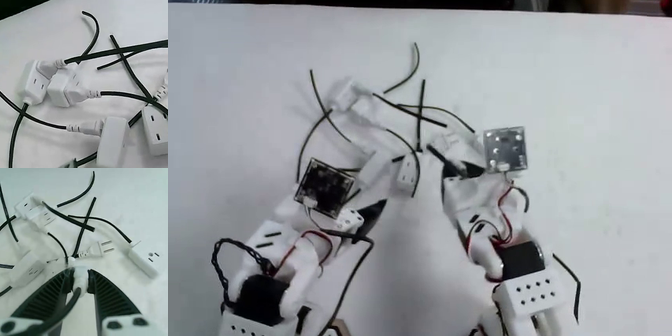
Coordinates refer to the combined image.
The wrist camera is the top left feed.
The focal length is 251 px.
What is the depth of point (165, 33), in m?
0.327
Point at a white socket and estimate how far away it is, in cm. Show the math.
Location: (161, 131)
Edge pixels: (156, 109), (167, 153)
Apparent span = √((167 − 156)² + (153 − 109)²) = 45 px
Real span ≈ 4.4 cm
Depth = focal length × real span / apparent span = 251 × 4.4 / 45 = 24.5 cm
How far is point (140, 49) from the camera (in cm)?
23.4
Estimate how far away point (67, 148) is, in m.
0.265
